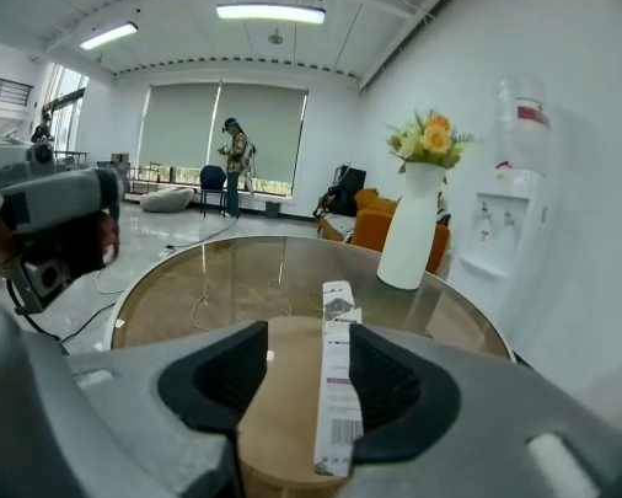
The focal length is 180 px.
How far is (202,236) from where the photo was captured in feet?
6.302

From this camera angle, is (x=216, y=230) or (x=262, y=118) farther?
(x=262, y=118)

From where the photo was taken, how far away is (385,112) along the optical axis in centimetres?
209.6

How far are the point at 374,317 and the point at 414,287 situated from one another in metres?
0.137

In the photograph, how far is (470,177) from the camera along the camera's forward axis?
0.955 m

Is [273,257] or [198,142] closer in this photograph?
[273,257]

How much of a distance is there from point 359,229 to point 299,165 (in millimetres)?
2739

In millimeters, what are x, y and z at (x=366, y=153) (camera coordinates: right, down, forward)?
(913, -1536, 2690)

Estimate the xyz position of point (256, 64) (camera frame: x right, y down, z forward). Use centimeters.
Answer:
(-104.1, -345.7, 245.2)

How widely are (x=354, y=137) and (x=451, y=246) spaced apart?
296.6 centimetres

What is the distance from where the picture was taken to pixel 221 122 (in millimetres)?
2952

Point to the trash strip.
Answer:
(337, 396)

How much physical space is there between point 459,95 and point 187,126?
4363 mm

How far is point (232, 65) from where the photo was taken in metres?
2.405

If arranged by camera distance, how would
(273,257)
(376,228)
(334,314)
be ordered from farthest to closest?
(376,228) → (273,257) → (334,314)

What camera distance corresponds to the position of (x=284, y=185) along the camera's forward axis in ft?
11.652

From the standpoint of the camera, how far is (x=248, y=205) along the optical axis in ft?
11.393

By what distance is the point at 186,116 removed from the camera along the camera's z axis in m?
2.778
